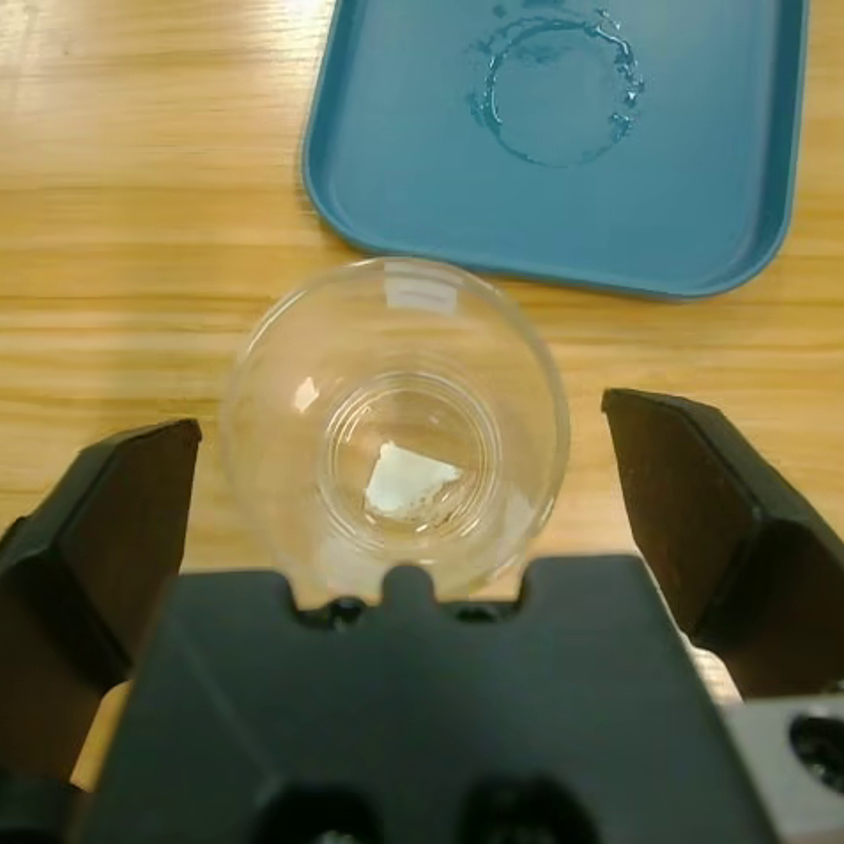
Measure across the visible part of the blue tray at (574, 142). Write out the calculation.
True size ~ 17.2 cm
Edge pixels: (305, 149), (795, 149)
Size in the image = 795 - 305 = 490 px
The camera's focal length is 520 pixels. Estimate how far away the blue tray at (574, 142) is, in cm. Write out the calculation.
Distance = focal length * true size / size in the image = 520 * 17.2 / 490 = 18.3 cm
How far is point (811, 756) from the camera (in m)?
0.047
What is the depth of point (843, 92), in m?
0.190
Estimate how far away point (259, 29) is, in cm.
20.7
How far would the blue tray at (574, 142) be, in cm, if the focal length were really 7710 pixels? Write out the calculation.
Distance = focal length * true size / size in the image = 7710 * 17.2 / 490 = 270.6 cm
